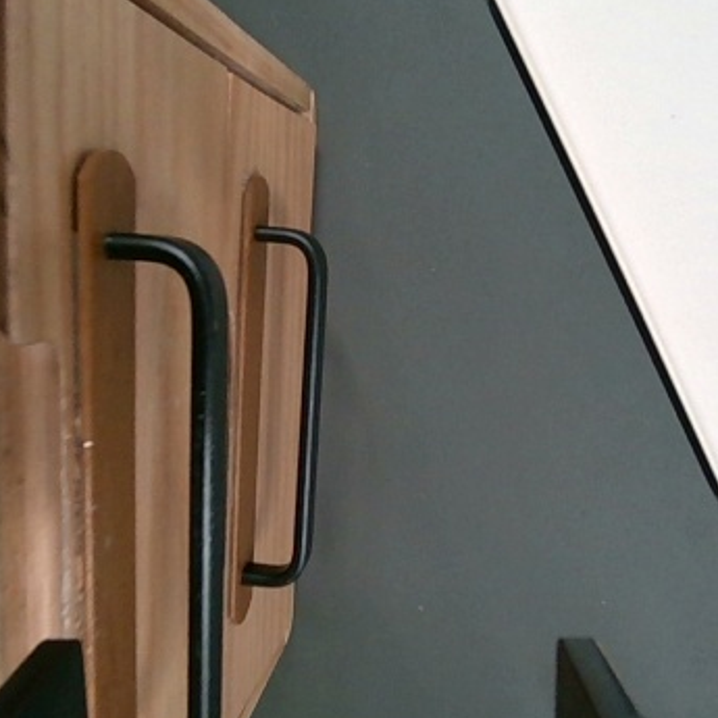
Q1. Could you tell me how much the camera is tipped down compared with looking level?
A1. 77°

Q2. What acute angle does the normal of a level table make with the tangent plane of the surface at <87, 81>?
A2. 0°

